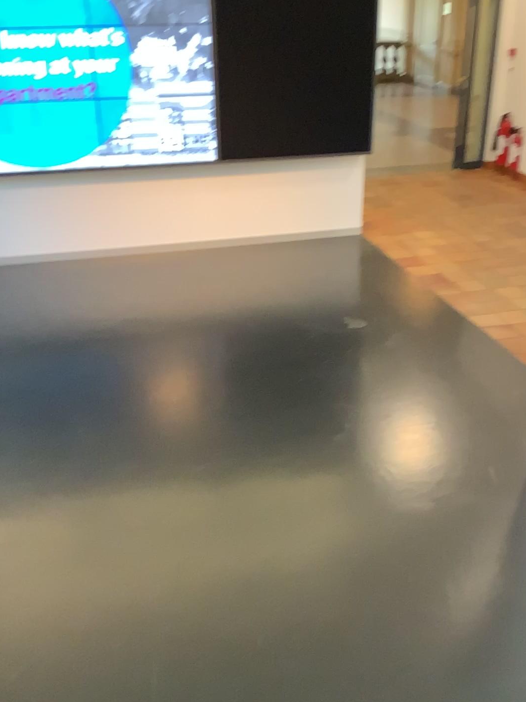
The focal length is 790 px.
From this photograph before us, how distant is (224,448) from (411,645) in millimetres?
1755

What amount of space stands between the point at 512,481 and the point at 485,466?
0.18 meters

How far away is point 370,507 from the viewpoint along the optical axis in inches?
160

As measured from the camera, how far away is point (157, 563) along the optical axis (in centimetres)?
369

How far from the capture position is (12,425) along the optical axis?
483cm

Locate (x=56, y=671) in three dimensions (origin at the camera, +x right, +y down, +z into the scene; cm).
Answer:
(-81, 126, 311)

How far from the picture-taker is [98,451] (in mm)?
4575

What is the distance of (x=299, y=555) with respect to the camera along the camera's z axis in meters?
3.72

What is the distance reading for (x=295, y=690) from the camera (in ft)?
9.85

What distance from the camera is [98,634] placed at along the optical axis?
328 centimetres

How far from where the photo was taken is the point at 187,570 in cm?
364

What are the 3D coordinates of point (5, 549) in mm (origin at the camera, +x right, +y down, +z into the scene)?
(-1228, 943, 3789)

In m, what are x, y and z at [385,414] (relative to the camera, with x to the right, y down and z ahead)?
(0.76, 0.39, 4.89)

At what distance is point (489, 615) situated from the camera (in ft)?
11.0
